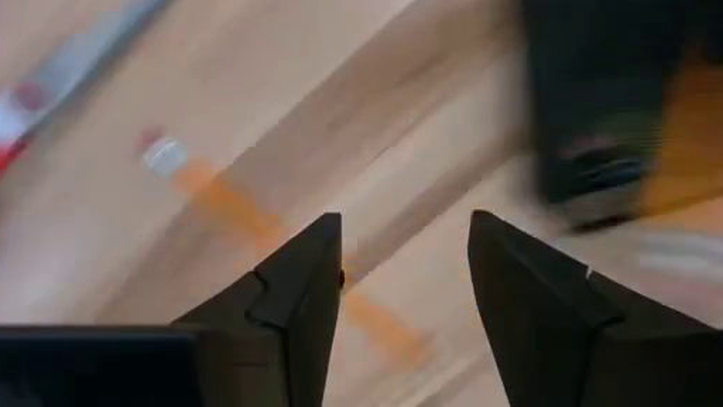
Give the horizontal offset in the image from the fingertips to the organizer at (598, 61).
1: left 0.090 m 2: right 0.090 m
Answer: 2
